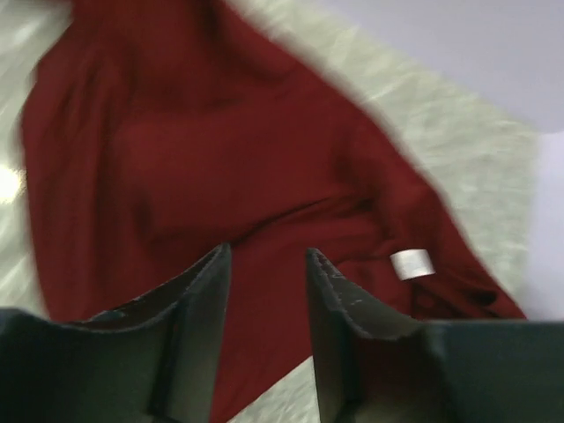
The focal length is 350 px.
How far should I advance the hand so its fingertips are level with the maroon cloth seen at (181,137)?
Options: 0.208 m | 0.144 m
0.144 m

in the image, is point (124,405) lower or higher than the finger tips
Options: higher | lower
lower

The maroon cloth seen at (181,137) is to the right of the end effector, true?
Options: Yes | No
No

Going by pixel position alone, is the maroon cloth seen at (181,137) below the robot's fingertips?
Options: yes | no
no

